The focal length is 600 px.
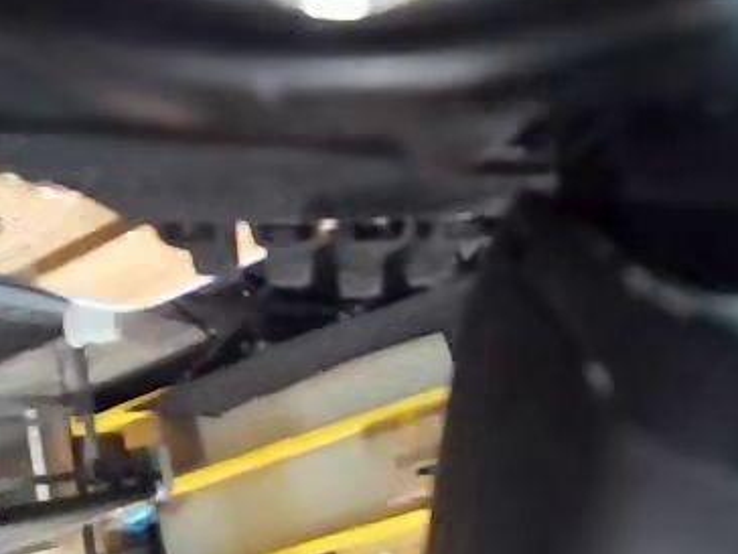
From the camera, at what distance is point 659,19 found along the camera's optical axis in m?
0.049

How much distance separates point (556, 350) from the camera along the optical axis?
5.2cm

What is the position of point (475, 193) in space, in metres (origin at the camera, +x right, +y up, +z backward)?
(0.011, 0.008, -0.066)

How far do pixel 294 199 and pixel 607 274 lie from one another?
0.037 meters

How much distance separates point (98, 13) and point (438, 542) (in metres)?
0.059

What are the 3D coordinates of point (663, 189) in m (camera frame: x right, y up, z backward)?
(0.025, 0.007, -0.056)

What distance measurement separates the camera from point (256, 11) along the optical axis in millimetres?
47

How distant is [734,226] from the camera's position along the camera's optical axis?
52mm

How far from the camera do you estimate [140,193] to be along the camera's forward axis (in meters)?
0.070

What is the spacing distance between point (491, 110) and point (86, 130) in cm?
3.5

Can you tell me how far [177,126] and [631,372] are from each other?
0.042m

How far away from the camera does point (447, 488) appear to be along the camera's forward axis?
0.219 feet

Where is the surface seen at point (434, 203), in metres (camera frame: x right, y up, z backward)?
(0.007, 0.008, -0.070)

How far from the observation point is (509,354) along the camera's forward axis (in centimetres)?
5.7

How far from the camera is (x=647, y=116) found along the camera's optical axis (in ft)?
0.184

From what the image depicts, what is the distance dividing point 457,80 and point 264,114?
1.6 cm

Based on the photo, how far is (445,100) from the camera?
5.3 centimetres
